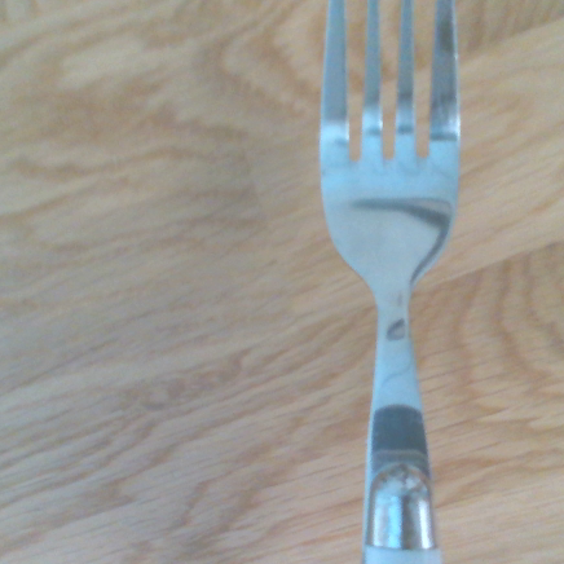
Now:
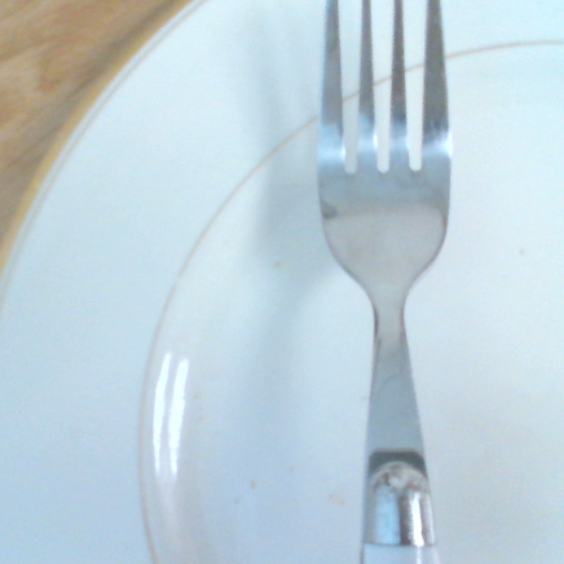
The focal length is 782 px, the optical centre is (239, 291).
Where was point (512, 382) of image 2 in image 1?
out of view
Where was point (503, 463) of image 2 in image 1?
out of view
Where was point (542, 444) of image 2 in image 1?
out of view
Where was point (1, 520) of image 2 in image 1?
out of view
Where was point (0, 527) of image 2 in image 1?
out of view
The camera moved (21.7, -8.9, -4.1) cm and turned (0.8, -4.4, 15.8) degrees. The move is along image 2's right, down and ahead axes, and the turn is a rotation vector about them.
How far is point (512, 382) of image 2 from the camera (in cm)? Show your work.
Match in image 1: out of view, so can't triangulate
Estimated depth ≈ 18.2 cm
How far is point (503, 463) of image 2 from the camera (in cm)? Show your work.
Match in image 1: out of view, so can't triangulate
Estimated depth ≈ 18.0 cm
